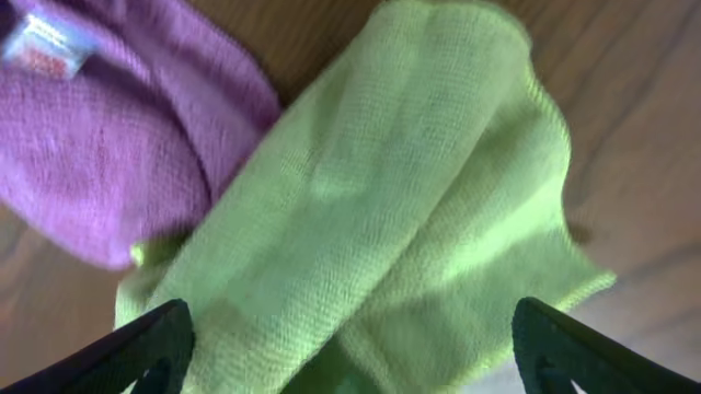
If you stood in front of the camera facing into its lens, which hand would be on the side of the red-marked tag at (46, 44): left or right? Right
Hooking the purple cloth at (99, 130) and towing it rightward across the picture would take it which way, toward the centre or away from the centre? Toward the centre
